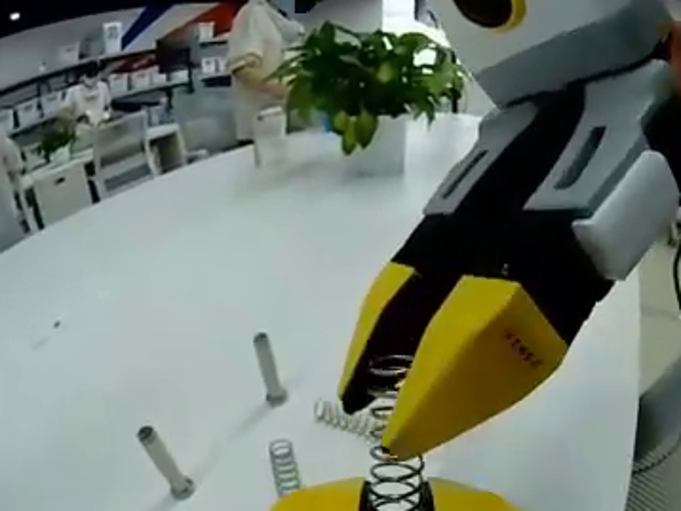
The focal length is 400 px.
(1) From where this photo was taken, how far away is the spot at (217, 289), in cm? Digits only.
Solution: 45.0
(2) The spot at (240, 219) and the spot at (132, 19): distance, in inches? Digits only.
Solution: 232.9
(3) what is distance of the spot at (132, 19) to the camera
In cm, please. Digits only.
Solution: 452.1
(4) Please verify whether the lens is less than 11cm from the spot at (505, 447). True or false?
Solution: False.
